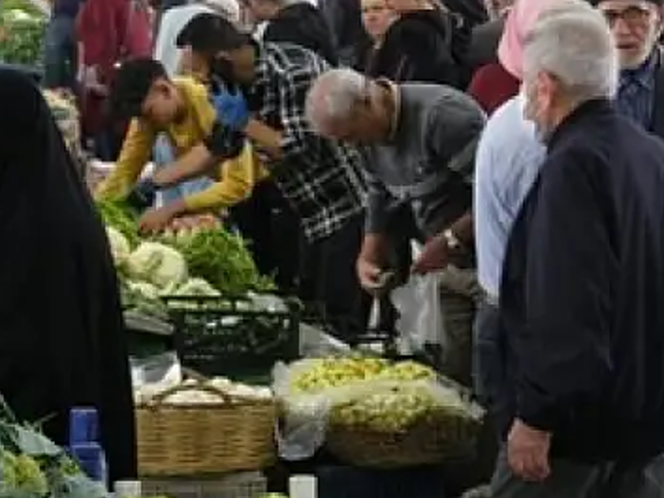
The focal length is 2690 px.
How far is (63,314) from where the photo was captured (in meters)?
5.60

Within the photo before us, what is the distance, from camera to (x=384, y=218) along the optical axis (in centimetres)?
795

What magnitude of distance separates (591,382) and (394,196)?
2.52 meters

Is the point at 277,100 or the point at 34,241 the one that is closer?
the point at 34,241

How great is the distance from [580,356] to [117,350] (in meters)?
1.04

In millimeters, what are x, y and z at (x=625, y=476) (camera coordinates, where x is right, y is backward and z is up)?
(619, -5646, -481)

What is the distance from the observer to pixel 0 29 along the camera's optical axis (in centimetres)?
1885

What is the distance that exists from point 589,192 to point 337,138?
2.16 meters

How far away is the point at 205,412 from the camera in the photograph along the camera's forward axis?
23.0 feet

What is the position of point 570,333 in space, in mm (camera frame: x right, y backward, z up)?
(477, -5361, -169)

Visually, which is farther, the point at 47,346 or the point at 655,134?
the point at 655,134

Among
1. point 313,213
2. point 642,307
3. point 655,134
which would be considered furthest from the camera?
point 313,213

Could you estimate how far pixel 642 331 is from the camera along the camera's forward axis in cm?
547

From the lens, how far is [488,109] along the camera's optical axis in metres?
8.37

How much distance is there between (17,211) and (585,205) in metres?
1.17

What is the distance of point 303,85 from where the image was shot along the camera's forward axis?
9.10 m

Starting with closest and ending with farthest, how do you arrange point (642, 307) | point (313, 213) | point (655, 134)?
point (642, 307) < point (655, 134) < point (313, 213)

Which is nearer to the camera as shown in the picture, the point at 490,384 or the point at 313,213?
the point at 490,384

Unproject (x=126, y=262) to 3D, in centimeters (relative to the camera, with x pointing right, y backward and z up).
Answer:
(-65, -855, -4)

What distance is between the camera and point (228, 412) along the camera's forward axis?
7016mm

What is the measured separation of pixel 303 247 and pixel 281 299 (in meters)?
0.94

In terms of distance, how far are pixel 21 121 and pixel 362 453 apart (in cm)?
193

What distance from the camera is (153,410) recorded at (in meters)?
6.97
